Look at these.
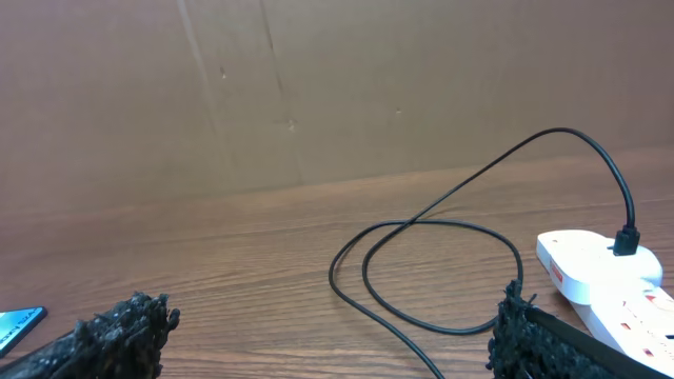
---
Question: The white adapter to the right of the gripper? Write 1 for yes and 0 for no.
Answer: 1

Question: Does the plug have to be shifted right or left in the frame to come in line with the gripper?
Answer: left

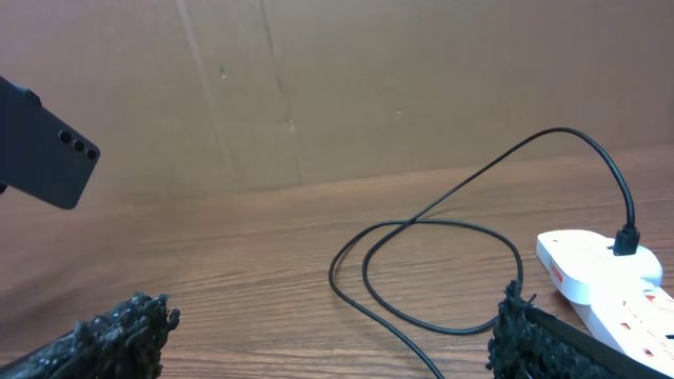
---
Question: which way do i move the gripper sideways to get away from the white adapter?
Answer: left

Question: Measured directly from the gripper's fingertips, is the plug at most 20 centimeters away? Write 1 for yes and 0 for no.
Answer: 0

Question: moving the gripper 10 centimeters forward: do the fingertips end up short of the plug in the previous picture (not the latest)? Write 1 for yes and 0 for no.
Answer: 1

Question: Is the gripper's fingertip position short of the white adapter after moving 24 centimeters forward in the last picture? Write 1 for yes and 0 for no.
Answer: 0

